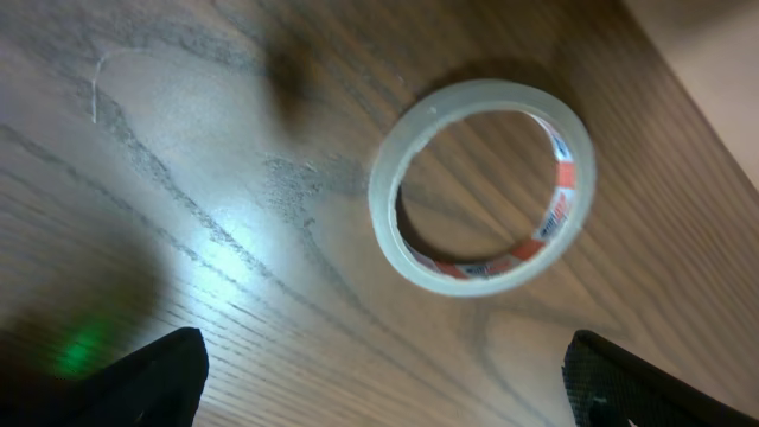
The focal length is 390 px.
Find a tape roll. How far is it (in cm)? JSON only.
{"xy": [467, 99], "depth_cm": 13.9}
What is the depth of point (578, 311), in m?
0.21
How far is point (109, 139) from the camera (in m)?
0.14
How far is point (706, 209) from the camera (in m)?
0.19
